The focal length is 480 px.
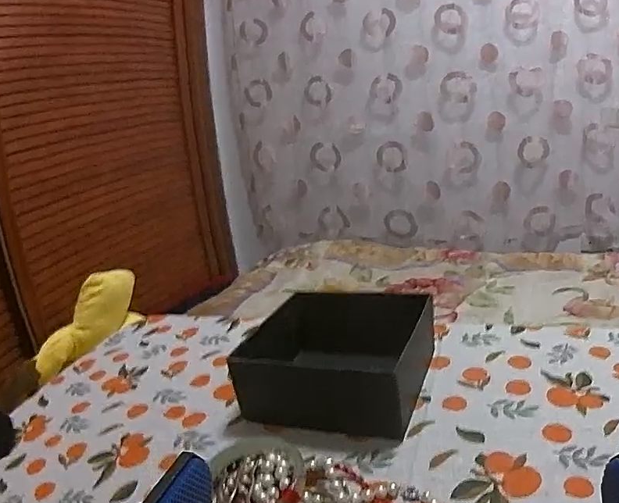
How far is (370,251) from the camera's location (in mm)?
1580

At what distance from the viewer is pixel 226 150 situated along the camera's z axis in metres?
2.432

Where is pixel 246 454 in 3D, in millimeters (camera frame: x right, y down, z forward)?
(-44, 126, 286)

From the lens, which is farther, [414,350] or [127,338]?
[127,338]

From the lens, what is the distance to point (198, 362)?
0.468 m

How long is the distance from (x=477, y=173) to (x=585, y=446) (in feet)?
6.455

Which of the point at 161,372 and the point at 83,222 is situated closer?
the point at 161,372

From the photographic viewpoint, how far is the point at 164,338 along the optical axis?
1.765ft

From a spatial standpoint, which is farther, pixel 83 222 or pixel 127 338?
pixel 83 222

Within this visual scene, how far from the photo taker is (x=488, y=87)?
1.949 metres

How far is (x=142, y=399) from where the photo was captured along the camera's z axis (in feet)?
1.363

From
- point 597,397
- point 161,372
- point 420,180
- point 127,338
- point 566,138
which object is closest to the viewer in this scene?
point 597,397

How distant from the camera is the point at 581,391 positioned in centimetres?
31.0

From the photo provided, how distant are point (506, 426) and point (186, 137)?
52.29 inches

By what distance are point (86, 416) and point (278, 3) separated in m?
2.253

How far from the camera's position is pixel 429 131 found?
2101 mm

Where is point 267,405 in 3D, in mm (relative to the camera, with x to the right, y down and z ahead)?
(-33, 111, 338)

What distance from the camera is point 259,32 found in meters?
2.259

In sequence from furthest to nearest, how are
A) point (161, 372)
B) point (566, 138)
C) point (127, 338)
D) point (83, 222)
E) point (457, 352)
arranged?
point (566, 138), point (83, 222), point (127, 338), point (161, 372), point (457, 352)

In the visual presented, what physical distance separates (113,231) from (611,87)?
196.8 centimetres

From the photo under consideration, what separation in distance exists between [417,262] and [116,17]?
1158mm

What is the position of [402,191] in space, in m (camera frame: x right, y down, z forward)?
(0.426, -0.285, 2.227)

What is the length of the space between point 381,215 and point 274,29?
1086mm
